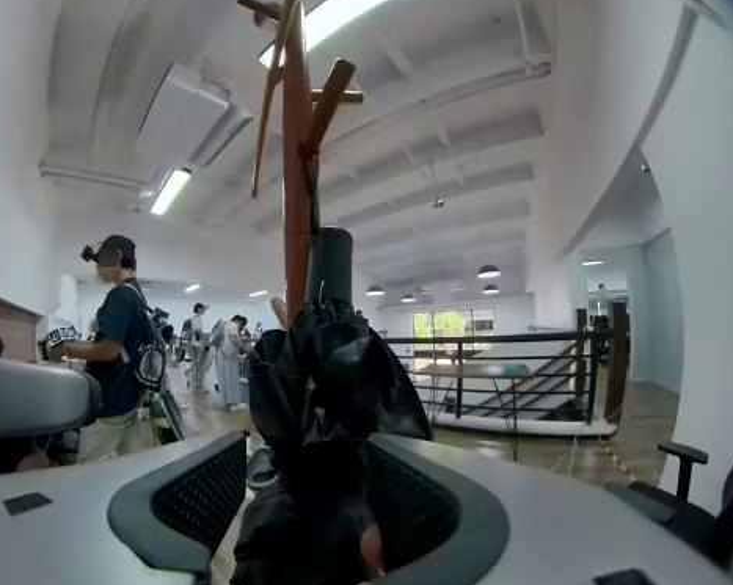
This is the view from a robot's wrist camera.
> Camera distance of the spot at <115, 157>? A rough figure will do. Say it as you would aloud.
one hundred forty-two centimetres
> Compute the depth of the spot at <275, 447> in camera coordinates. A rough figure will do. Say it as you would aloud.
nine centimetres
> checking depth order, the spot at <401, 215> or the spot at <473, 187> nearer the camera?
the spot at <473, 187>
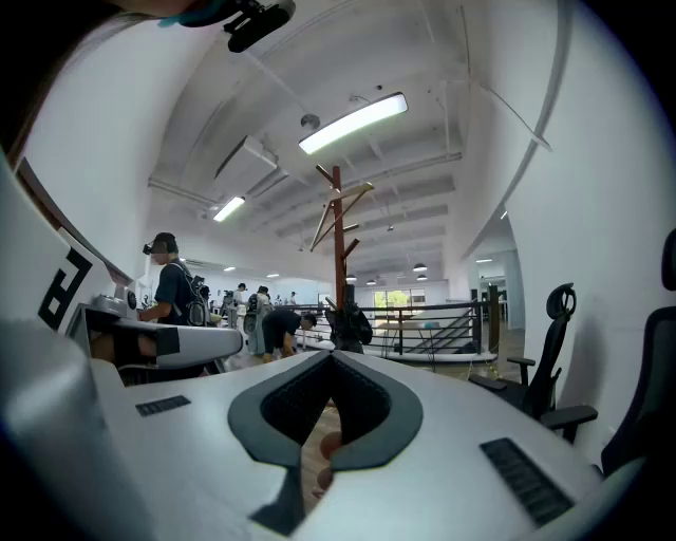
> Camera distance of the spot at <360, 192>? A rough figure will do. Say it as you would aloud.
thirty-eight centimetres
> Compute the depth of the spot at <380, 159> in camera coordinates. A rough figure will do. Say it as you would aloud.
two hundred twenty-eight centimetres
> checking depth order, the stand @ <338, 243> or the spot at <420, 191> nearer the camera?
the stand @ <338, 243>
